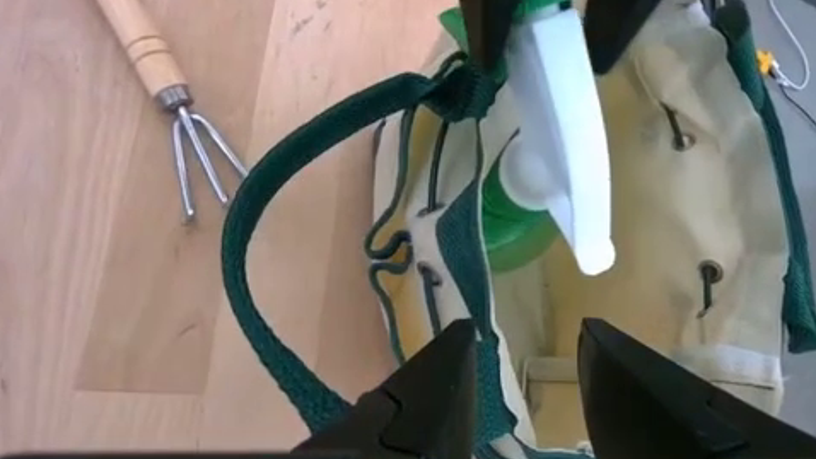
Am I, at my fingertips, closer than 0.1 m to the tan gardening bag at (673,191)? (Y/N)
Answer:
N.
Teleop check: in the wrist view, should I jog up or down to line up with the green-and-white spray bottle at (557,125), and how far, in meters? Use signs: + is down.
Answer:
-0.034
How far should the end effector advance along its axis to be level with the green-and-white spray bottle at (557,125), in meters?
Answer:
0.052
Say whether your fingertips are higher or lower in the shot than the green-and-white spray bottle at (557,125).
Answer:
Lower.
